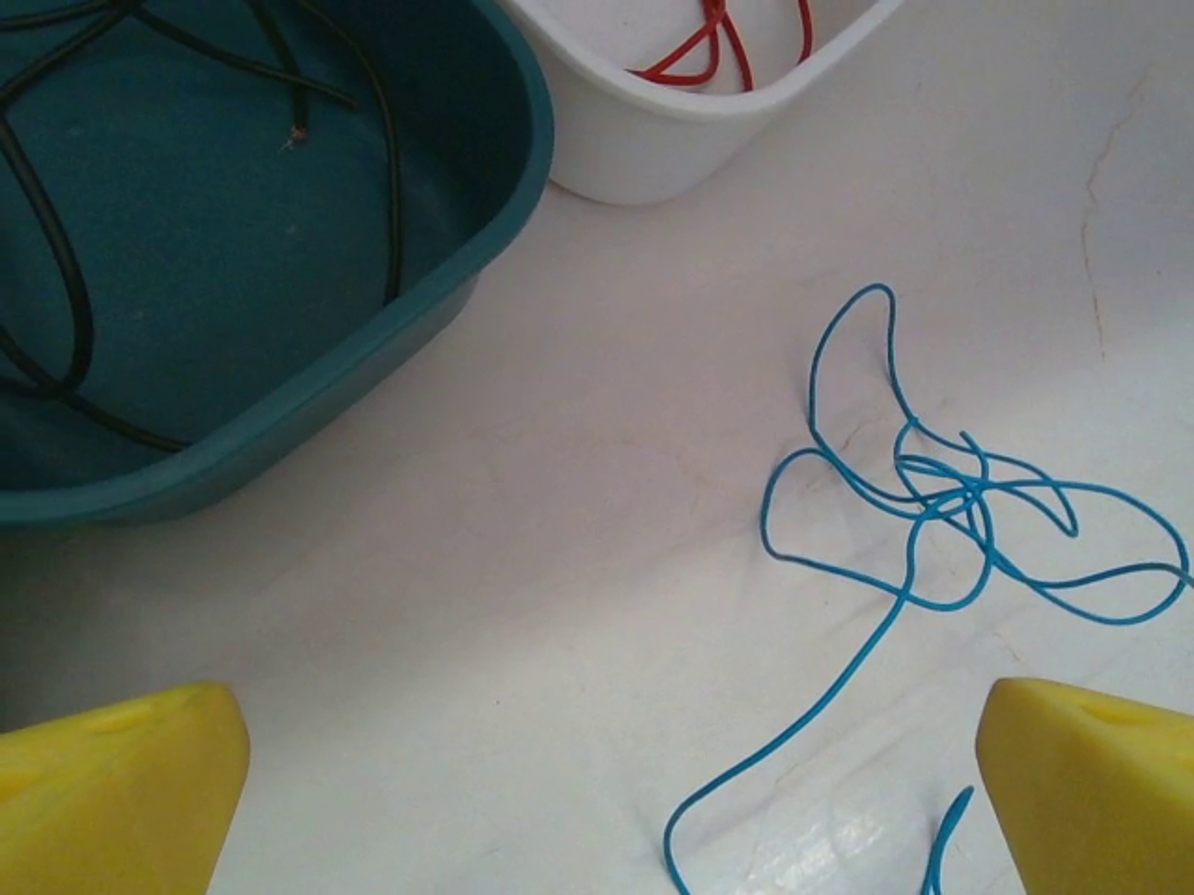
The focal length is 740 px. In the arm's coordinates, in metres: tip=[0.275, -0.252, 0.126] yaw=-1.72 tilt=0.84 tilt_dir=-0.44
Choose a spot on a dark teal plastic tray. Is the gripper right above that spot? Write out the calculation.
Dark teal plastic tray: at (230, 247)
Going straight down, the gripper lands at: (483, 714)
Gap right in the image ≈ -0.078 m
Gap up in the image ≈ 0.125 m
Image right, in the arm's axes = (cos(yaw), sin(yaw)) = (cos(-1.72), sin(-1.72)) = (-0.149, -0.989)
Image up, in the arm's axes = (-sin(yaw), cos(yaw)) = (0.989, -0.149)
Move = gap right × image right + gap up × image up = -0.078 × (-0.149, -0.989) + 0.125 × (0.989, -0.149) = (0.135, 0.059) m
Target = tip + move = (0.275, -0.252) + (0.135, 0.059) = (0.410, -0.193) m
Length of the move = √(0.135² + 0.059²) = 0.147 m
Lined up (within 0.02 m)? 0.147 ≥ 0.02, so no
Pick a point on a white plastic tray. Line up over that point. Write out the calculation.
White plastic tray: at (637, 140)
Going straight down, the gripper lands at: (483, 714)
Gap right in the image ≈ 0.028 m
Gap up in the image ≈ 0.150 m
Image right, in the arm's axes = (cos(yaw), sin(yaw)) = (cos(-1.72), sin(-1.72)) = (-0.149, -0.989)
Image up, in the arm's axes = (-sin(yaw), cos(yaw)) = (0.989, -0.149)
Move = gap right × image right + gap up × image up = 0.028 × (-0.149, -0.989) + 0.150 × (0.989, -0.149) = (0.144, -0.050) m
Target = tip + move = (0.275, -0.252) + (0.144, -0.050) = (0.419, -0.302) m
Length of the move = √(0.144² + (-0.050)²) = 0.152 m
Already lined up (within 0.02 m)? 0.152 ≥ 0.02, so no
